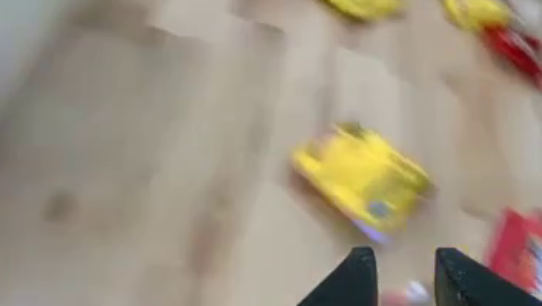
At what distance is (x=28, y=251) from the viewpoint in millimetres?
230

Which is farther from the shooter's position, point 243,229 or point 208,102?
point 208,102

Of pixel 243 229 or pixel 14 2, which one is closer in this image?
pixel 243 229

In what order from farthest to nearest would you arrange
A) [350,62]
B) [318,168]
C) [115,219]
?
[350,62] → [318,168] → [115,219]

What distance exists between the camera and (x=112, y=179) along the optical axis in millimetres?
265

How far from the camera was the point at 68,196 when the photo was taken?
25.3cm

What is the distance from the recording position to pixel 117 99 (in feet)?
0.995

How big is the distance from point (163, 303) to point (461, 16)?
395 millimetres

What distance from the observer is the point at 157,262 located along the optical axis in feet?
0.779

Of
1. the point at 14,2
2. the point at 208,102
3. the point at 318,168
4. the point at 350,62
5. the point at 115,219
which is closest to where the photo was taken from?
the point at 115,219

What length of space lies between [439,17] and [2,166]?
38.3 cm

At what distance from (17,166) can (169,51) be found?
4.81 inches

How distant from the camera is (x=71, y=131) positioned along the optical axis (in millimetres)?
280

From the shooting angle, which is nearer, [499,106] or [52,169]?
[52,169]

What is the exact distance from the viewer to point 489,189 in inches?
12.60

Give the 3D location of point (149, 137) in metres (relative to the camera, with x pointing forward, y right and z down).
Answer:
(0.288, -0.064, -0.008)

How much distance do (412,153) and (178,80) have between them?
0.514 ft

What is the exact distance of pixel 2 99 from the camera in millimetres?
285

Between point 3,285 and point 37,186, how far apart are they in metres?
0.051

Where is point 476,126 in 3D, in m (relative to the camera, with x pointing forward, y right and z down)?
(0.365, 0.159, -0.021)

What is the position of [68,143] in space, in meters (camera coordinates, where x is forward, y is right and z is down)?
(0.274, -0.100, -0.004)

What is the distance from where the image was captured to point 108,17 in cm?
35.1

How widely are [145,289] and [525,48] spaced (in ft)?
1.295
